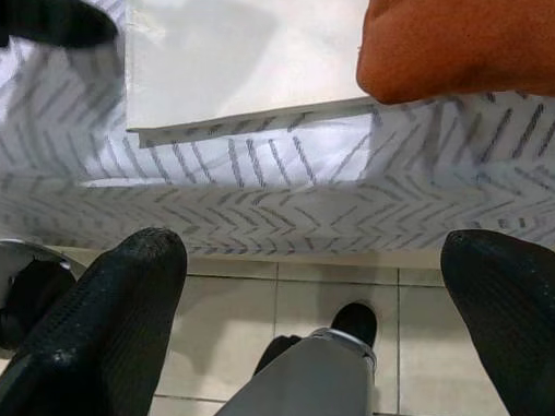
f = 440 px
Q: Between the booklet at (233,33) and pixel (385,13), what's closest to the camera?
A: pixel (385,13)
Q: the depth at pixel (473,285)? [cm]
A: 8.8cm
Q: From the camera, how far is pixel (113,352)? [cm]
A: 6.2cm
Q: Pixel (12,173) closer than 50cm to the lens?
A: yes
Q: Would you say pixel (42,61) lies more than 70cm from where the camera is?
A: no
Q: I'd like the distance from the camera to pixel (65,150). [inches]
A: 11.5in
